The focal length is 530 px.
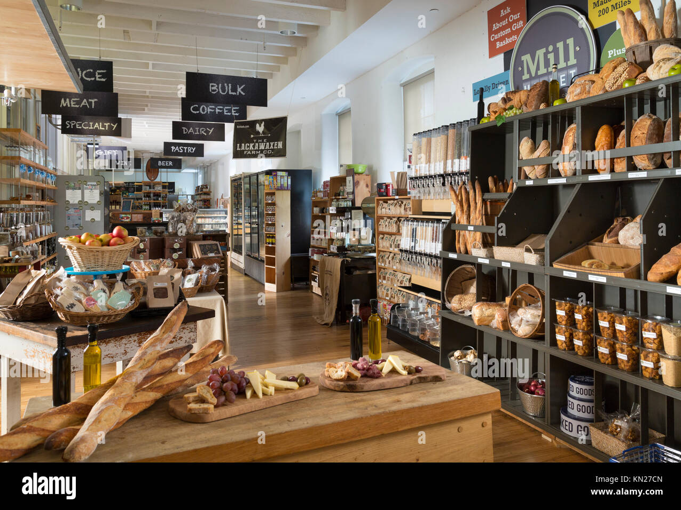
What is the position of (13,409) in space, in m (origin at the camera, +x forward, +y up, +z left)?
(3.11, -0.91, 1.92)

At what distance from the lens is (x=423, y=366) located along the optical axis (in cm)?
237

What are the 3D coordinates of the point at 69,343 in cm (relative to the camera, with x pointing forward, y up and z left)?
(272, -45, 139)

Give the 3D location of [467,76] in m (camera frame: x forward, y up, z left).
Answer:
(5.92, 2.00, -1.42)

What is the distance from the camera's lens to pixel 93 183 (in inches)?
455

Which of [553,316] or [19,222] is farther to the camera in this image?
[19,222]

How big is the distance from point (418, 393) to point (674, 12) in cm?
275

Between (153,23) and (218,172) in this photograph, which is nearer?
(153,23)

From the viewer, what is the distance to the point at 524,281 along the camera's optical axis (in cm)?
457

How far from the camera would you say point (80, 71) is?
285 inches

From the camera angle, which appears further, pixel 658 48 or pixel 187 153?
pixel 187 153

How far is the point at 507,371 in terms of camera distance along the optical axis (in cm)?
474

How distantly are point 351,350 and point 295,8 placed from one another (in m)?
6.36

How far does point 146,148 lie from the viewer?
24266mm

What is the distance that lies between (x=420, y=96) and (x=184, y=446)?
700 centimetres

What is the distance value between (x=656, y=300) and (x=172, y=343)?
3067 mm

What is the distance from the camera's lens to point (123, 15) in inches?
282

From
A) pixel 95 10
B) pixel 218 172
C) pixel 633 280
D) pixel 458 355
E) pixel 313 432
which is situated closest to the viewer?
pixel 313 432

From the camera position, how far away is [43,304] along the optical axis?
10.1 ft

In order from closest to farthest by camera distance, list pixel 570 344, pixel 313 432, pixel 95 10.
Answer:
pixel 313 432 < pixel 570 344 < pixel 95 10

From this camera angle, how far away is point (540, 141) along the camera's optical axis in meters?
4.33

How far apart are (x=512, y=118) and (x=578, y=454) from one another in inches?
94.7

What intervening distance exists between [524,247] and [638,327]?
104 centimetres
